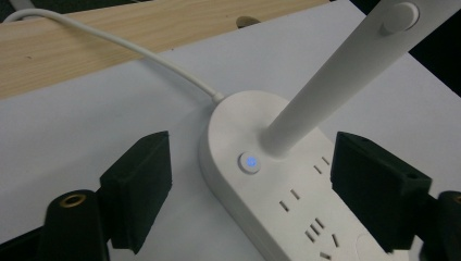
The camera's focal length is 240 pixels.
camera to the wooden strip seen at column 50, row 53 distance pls 21.3 cm
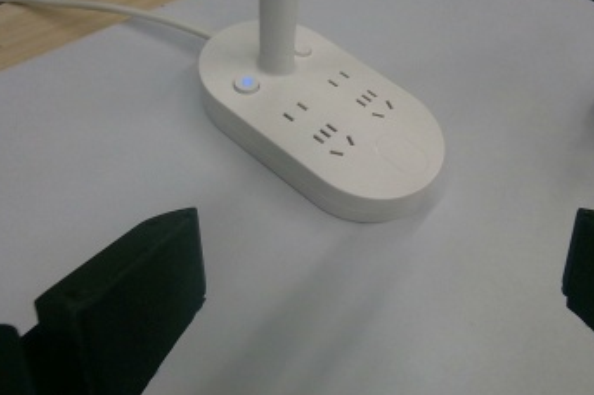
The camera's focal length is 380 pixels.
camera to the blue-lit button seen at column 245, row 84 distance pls 23.6 cm
